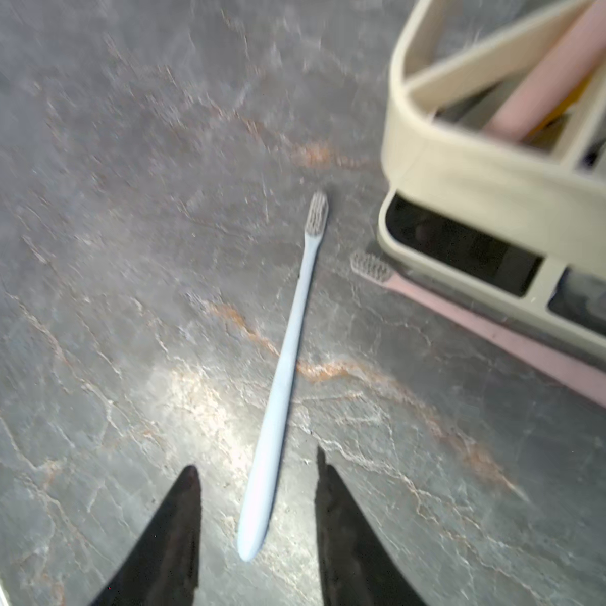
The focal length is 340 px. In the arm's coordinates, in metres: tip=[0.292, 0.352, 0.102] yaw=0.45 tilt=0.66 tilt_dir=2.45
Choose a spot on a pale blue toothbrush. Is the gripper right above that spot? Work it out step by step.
Pale blue toothbrush: pixel (260, 489)
Spot straight below the gripper: (309, 419)
Error right in the image ≈ -0.027 m
Error up in the image ≈ -0.036 m
Image right, in the arm's axes = (cos(yaw), sin(yaw)) = (cos(0.45), sin(0.45)) = (0.900, 0.435)
Image up, in the arm's axes = (-sin(yaw), cos(yaw)) = (-0.435, 0.900)
Move = error right × image right + error up × image up = -0.027 × (0.900, 0.435) + (-0.036) × (-0.435, 0.900) = (-0.009, -0.044) m
New position = tip + move = (0.292, 0.352) + (-0.009, -0.044) = (0.283, 0.308) m
Length of the move = √((-0.009)² + (-0.044)²) = 0.045 m
Lined up (within 0.02 m)? 0.045 ≥ 0.02, so no
